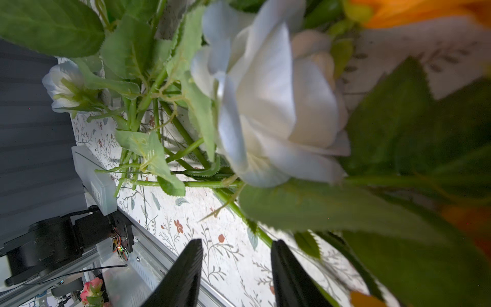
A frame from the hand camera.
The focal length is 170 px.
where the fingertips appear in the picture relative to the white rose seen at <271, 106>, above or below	Below
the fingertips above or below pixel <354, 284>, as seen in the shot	Above
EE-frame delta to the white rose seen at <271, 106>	Right by 0in, up by 3in, back by 0in
